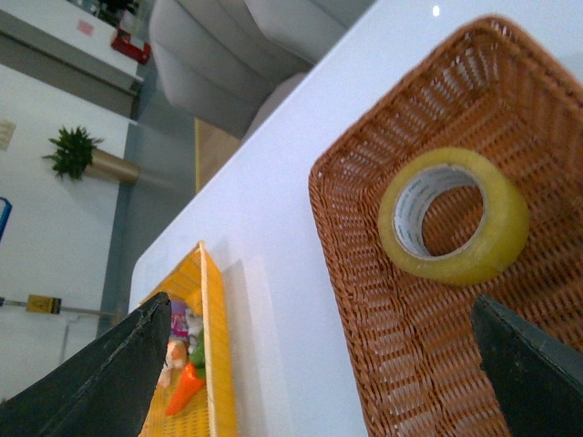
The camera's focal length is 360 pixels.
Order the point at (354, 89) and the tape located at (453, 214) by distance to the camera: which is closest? the tape located at (453, 214)
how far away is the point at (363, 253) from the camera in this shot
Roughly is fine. ~38 centimetres
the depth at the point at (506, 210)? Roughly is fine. ~25 centimetres
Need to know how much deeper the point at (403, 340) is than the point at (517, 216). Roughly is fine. ~6 centimetres
